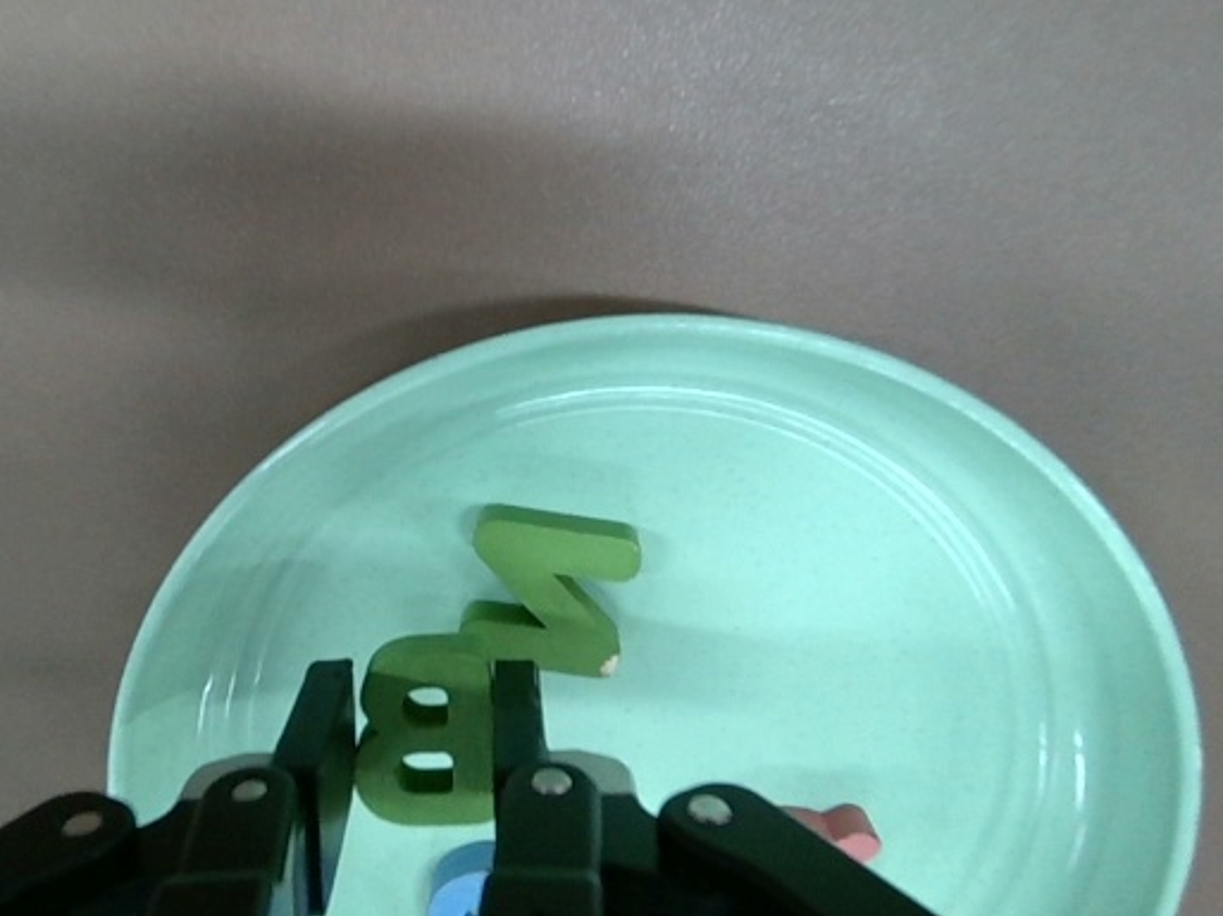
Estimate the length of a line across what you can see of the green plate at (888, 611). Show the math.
Physical size ~ 16.8 cm
Opposite edges: (196, 534), (1187, 677)
Size in pixels = sqrt((1187 - 196)**2 + (677 - 534)**2) = 1001 px
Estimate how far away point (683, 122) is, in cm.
15.9
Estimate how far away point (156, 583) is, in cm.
18.4
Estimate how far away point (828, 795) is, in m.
0.186
